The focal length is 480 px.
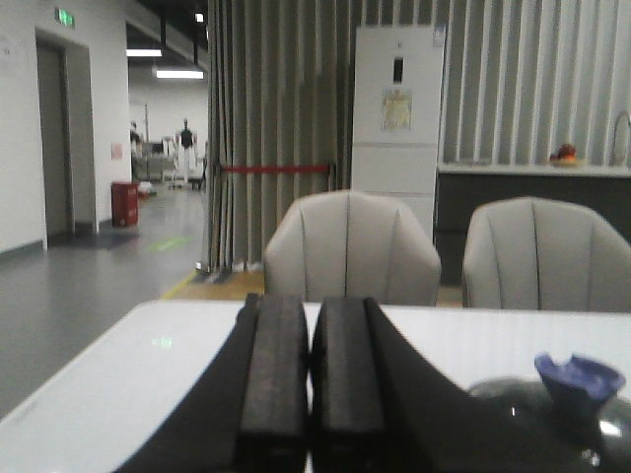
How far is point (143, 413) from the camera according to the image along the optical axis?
1.729 ft

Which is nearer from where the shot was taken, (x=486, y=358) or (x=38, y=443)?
(x=38, y=443)

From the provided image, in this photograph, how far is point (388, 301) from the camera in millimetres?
1339

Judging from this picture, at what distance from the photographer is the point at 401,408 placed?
7.1 cm

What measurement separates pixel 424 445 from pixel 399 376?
16 mm

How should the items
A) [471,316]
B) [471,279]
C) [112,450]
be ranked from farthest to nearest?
[471,279] → [471,316] → [112,450]

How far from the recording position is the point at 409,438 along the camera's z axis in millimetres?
67

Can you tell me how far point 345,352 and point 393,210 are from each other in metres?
1.31

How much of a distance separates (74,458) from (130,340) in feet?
0.88

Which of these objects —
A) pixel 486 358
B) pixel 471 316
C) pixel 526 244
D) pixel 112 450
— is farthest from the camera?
pixel 526 244

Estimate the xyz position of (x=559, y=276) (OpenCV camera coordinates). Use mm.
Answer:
(660, 168, 1323)

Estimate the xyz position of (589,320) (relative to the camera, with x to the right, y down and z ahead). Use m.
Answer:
(0.487, 0.189, 0.870)

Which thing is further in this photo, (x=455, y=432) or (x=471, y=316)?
(x=471, y=316)

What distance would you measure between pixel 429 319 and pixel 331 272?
0.54m

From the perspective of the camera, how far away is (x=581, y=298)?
130.0 cm

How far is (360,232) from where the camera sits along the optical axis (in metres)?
1.39

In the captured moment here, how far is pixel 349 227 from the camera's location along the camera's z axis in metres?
1.41

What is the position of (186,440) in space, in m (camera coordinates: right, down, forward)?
(-0.017, 0.030, 0.064)

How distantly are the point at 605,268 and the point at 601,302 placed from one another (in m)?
0.09

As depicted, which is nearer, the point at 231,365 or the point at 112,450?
the point at 231,365

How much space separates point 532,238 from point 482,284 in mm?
233

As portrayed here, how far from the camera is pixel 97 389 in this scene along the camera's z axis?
0.57 m

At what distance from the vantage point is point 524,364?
685mm
